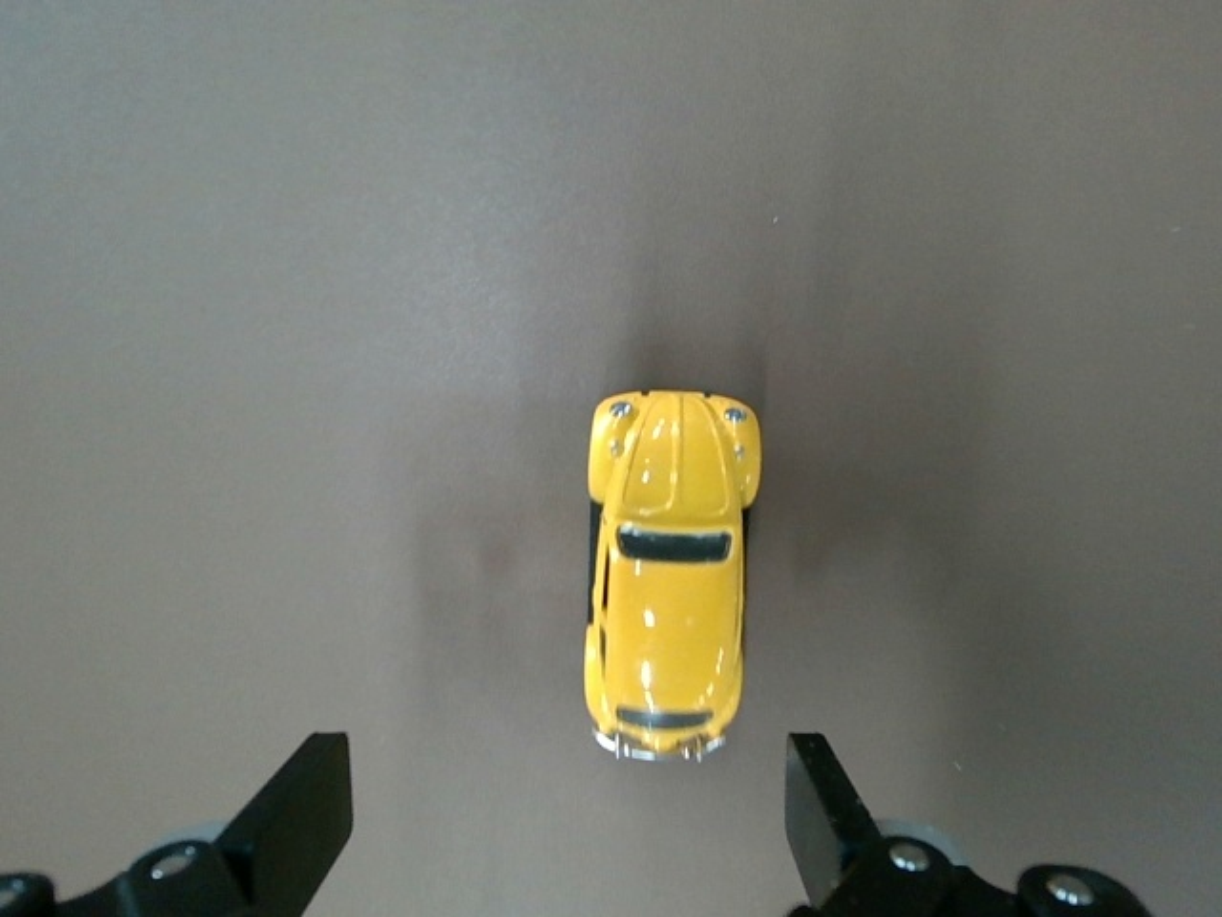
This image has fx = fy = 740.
Tell me the width of the yellow beetle car in the real world. Give it in centimeters. A rough figure will do. Reply in plain English.
Maybe 4 cm.
Please tell me the depth of the yellow beetle car as seen from the camera. Give it in centimeters. A rough figure will do. Reply in plain English.
Roughly 20 cm.
What would a ruler say the yellow beetle car is, lengthwise? Give it in centimeters. A rough figure will do. Reply in plain English.
It's about 10 cm long.
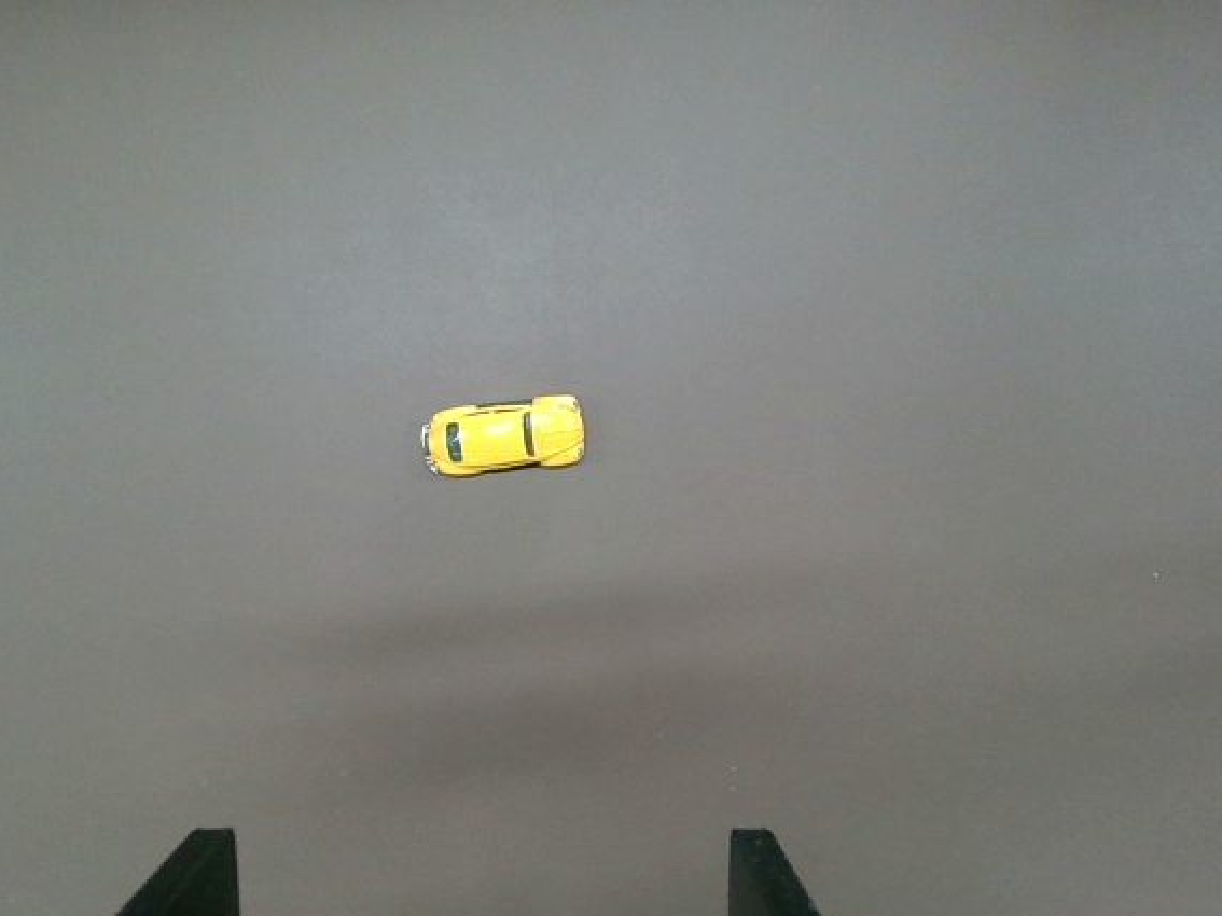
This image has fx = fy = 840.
Please tell me the depth of the yellow beetle car as seen from the camera. Give it in centimeters. A rough figure will do. Reply in plain English.
Roughly 56 cm.
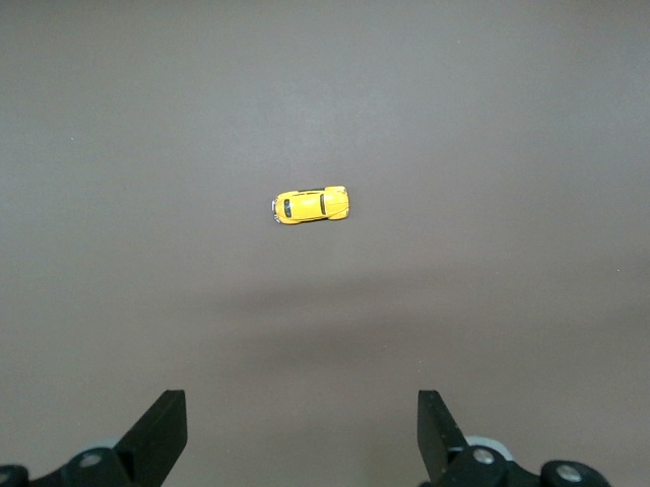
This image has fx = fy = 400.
Please tell me the depth of the yellow beetle car as seen from the camera. Give it in centimeters. A rough figure will do. Reply in plain English.
Roughly 56 cm.
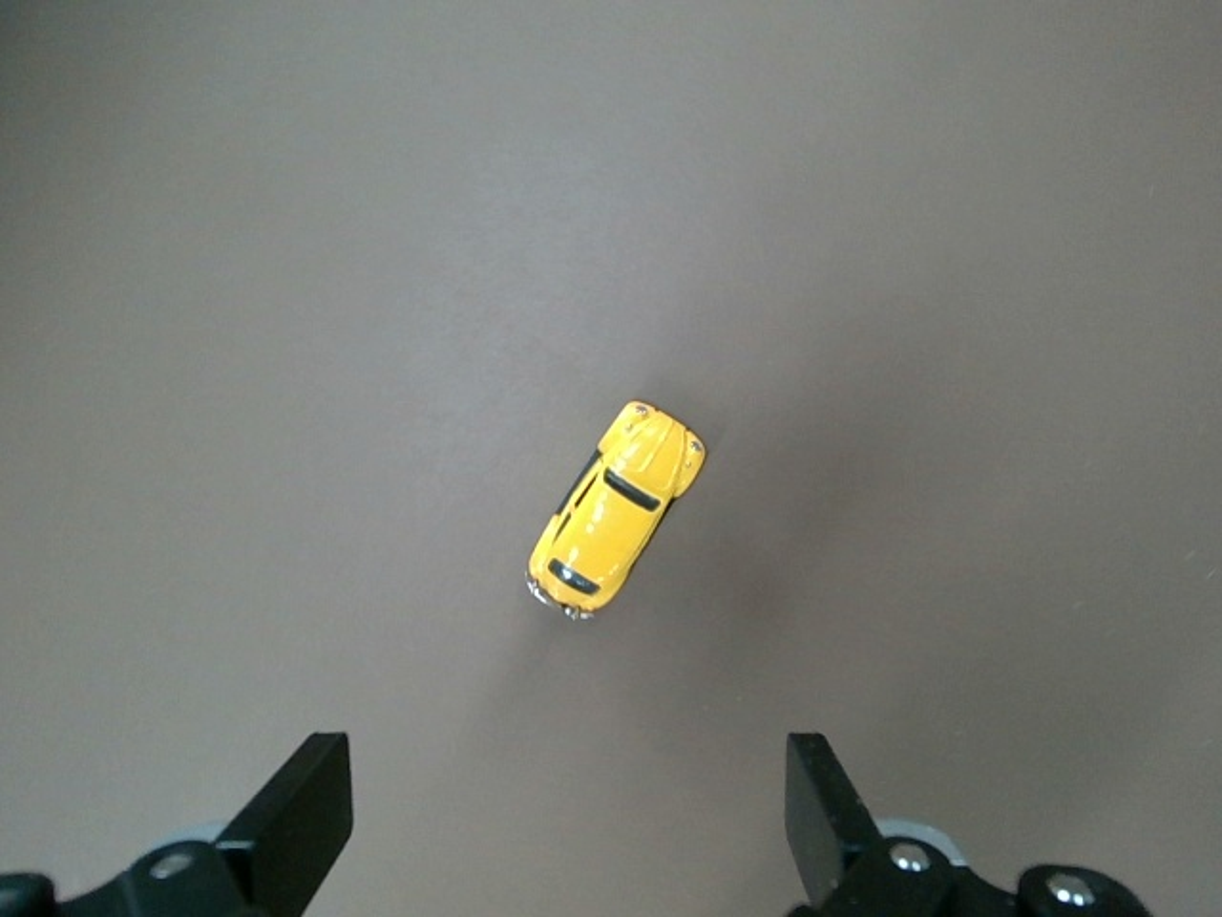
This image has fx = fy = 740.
Please tell me the depth of the yellow beetle car as seen from the camera. Give it in centimeters. A rough figure will do. Reply in plain English.
Roughly 35 cm.
